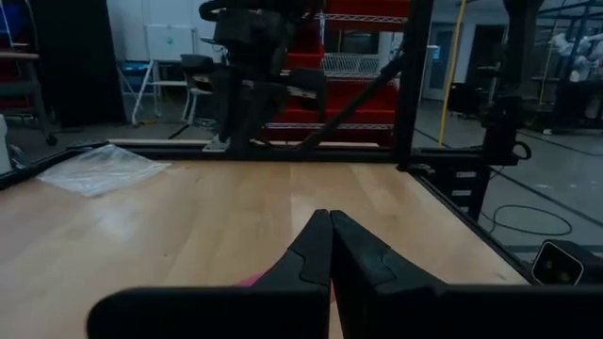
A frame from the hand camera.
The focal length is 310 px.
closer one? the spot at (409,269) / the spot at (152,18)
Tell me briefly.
The spot at (409,269), I think.
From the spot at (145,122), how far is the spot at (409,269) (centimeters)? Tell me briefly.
Best guess: 511 cm.
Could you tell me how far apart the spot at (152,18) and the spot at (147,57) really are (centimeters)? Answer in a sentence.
My estimate is 54 cm.
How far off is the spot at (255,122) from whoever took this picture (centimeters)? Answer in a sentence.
I'd say 39 cm.
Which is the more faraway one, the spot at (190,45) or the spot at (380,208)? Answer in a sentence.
I'd go with the spot at (190,45).
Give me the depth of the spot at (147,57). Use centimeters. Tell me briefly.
Estimated at 439 cm.
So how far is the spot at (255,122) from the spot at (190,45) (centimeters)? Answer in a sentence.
It comes to 465 cm.
